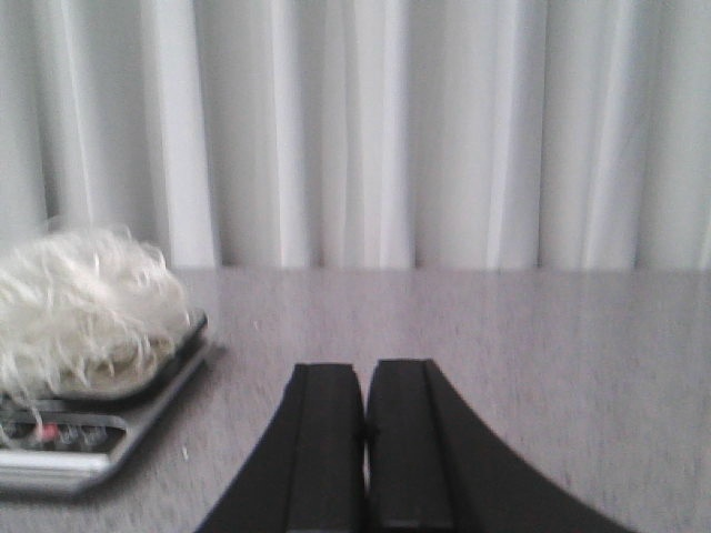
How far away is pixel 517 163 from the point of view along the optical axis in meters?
0.709

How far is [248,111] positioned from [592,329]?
0.497 metres

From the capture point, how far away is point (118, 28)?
0.713 m

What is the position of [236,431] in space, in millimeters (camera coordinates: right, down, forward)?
(-78, 119, 369)

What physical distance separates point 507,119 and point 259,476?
2.231 feet

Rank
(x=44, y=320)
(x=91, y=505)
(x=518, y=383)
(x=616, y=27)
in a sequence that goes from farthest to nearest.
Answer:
(x=616, y=27)
(x=518, y=383)
(x=44, y=320)
(x=91, y=505)

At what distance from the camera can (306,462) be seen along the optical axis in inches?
3.04

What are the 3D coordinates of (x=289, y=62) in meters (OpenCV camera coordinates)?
(-0.078, -0.239, 0.688)

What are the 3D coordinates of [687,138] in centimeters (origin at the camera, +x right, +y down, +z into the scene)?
(42.0, -14.5, 69.2)

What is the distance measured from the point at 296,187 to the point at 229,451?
1.454 feet

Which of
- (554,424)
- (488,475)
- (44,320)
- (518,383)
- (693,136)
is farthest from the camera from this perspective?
(693,136)

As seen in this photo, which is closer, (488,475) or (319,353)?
(488,475)

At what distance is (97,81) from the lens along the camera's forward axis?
71.1cm

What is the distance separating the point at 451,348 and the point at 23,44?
2.185 ft

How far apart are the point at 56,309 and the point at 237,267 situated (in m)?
0.442

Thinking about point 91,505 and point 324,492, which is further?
point 91,505

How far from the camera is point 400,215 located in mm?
734

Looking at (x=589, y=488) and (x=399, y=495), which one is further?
(x=589, y=488)

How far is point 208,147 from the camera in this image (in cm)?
73.0

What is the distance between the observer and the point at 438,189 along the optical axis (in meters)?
0.736

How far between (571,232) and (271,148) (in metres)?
0.416

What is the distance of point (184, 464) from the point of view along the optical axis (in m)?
0.336

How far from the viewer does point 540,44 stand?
0.663 m
